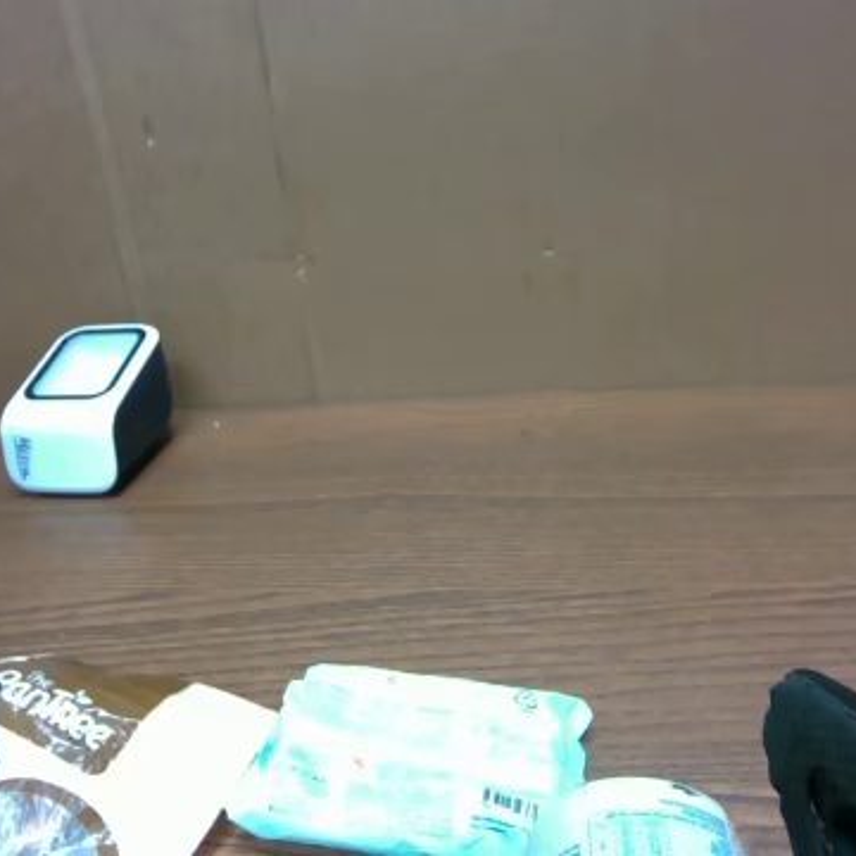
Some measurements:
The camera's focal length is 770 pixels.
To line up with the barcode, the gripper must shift right.
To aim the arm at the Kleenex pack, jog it 0 inches to the right and 6 inches down.
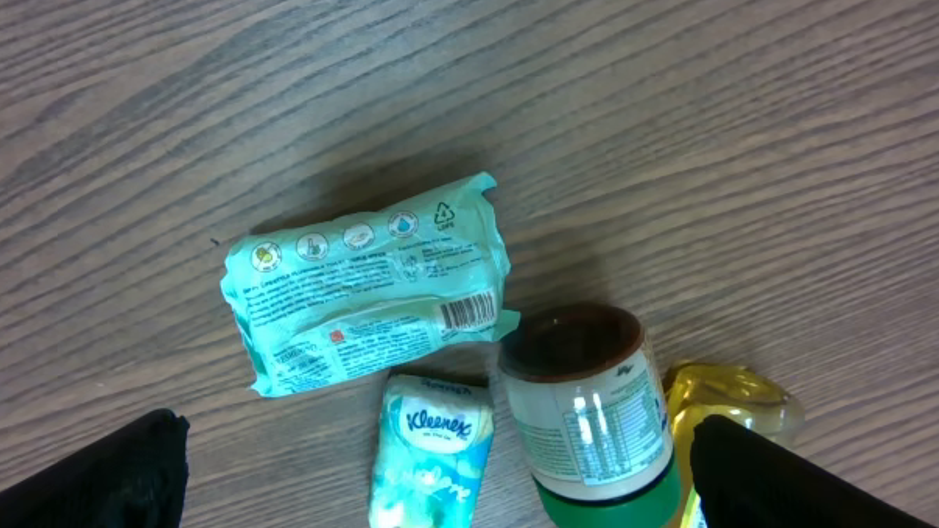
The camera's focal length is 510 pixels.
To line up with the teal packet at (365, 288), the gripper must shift left.
